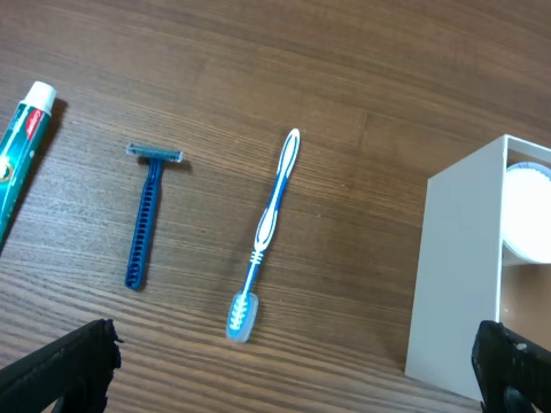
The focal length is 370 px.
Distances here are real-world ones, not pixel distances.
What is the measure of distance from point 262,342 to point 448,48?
370 mm

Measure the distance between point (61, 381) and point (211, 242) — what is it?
232mm

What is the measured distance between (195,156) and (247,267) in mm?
105

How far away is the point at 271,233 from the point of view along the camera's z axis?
0.307 meters

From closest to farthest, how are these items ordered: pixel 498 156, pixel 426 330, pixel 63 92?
pixel 498 156
pixel 426 330
pixel 63 92

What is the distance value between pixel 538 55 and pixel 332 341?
42.2 centimetres

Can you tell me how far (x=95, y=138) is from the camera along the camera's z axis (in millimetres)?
315

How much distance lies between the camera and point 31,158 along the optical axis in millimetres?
294

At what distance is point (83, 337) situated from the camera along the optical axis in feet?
0.276

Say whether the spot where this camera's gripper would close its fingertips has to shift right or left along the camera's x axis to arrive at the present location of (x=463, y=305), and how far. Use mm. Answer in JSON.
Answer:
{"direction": "right", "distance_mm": 127}

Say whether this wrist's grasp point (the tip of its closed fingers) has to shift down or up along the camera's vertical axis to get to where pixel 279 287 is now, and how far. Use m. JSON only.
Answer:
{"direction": "down", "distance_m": 0.033}

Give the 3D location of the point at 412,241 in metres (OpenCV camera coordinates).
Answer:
(0.127, 0.032, 0.338)

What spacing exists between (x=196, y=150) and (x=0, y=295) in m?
0.178

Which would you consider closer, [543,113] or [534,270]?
[534,270]

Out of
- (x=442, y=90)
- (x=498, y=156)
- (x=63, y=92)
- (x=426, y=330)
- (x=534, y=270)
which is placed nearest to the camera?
(x=498, y=156)

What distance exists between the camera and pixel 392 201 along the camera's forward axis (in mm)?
345

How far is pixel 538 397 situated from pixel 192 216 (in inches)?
10.71

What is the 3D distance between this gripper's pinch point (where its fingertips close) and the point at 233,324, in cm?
19.1

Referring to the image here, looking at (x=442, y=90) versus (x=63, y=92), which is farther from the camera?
(x=442, y=90)

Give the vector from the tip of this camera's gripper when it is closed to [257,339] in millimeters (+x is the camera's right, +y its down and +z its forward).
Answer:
(-18, 70, 199)

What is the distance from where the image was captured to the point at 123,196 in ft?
1.005

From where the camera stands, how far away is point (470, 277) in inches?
10.02

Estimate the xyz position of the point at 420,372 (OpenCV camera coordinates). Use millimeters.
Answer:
(113, 130, 283)

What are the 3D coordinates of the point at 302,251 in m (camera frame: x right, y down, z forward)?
(0.023, 0.039, 0.319)

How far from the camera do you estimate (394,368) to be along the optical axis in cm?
30.5

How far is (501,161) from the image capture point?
0.257 metres

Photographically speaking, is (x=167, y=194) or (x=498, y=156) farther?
(x=167, y=194)
